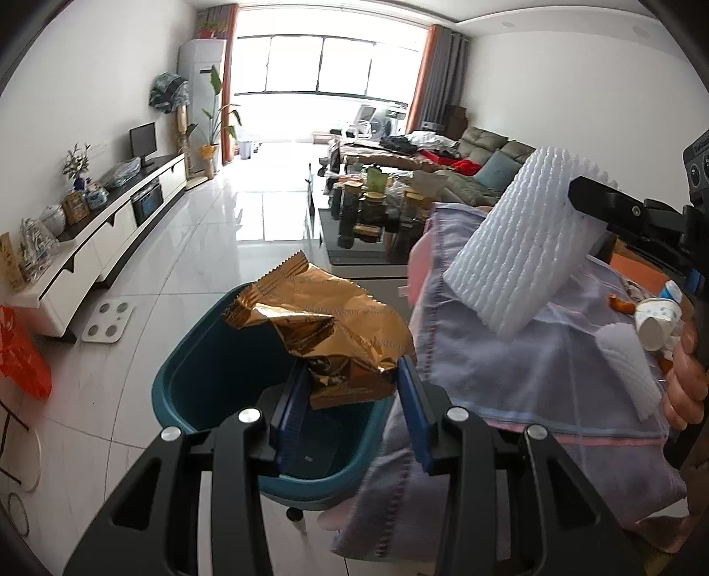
[request] Depth estimate for the spot at pixel (220, 145), please.
[reply] approx. 2.560 m
[request] What's the range from the camera to the spot at pixel (582, 349)?
[reply] approx. 0.183 m
[request] What is the distance between the camera and the spot at pixel (335, 266)?
[reply] approx. 0.804 m
[request] What's the distance from my viewpoint to the spot at pixel (526, 216)?
[reply] approx. 0.137 m
[request] Need depth of the spot at pixel (178, 189) from the camera.
[reply] approx. 1.937 m
[request] how far away is the spot at pixel (498, 80) from the camera in this shot
[reply] approx. 2.060 m
